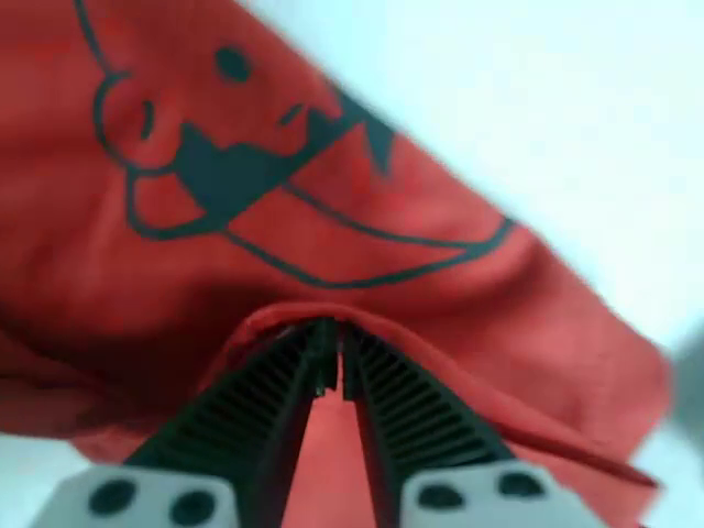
[request] How far away does pixel (124, 260) sit from the point where this was shot?
[reply] It's 131 mm away.
[request] What's the camera depth reading for pixel (675, 127)?
[reply] 162 mm or so.
[request] What's the distance from my viewpoint to pixel (688, 251)?
[reply] About 167 mm.
[request] Find the depth of pixel (465, 48).
[reply] I'd estimate 152 mm.
[request] Depth comparison between pixel (187, 338) and pixel (89, 494): which is farther?
[reply] That's pixel (187, 338).
